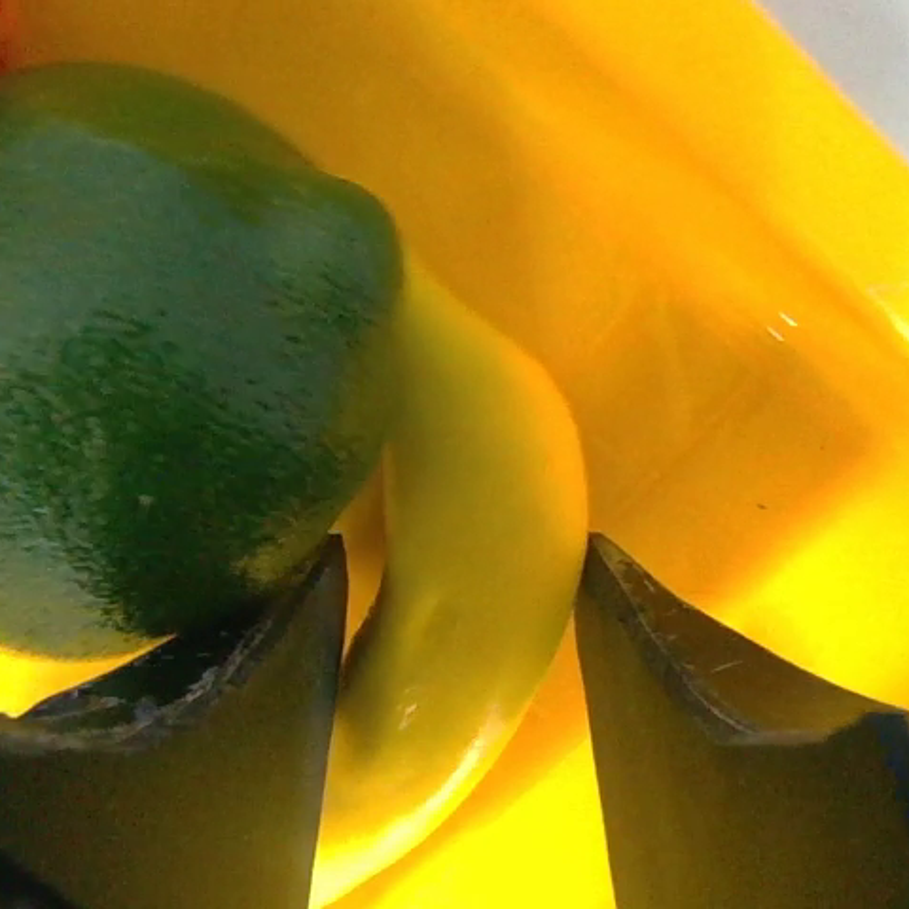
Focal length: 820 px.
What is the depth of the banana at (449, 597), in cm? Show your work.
Actual size ≈ 3.1 cm
Edge pixels: (380, 586), (568, 616)
Size in the image = √((568 − 380)² + (616 − 586)²) = 190 px
Distance = focal length × actual size ÷ size in the image = 820 × 3.1 ÷ 190 = 13.4 cm
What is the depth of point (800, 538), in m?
0.15
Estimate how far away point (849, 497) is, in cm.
14.4
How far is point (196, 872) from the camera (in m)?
0.07
